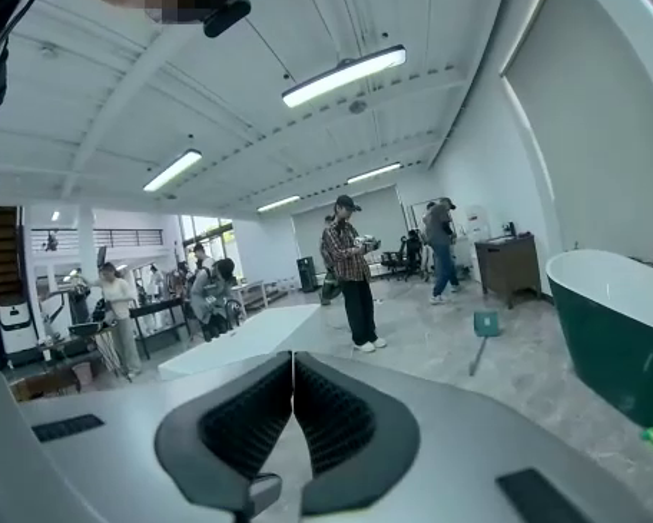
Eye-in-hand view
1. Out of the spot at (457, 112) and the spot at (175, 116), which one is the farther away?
spot at (457, 112)
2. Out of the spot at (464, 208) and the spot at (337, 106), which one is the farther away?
spot at (464, 208)
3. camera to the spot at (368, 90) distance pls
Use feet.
7.5
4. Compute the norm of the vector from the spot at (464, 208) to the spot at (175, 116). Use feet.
15.3
